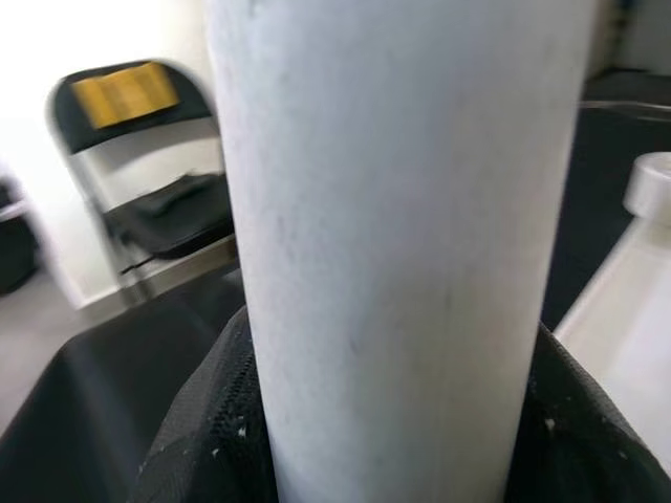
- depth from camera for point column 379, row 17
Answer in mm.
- ~45 millimetres
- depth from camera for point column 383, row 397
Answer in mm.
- ~54 millimetres
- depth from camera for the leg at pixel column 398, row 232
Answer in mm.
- ~53 millimetres
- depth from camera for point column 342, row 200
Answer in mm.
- ~52 millimetres
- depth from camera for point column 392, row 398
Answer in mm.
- ~54 millimetres
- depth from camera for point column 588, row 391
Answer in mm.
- ~61 millimetres
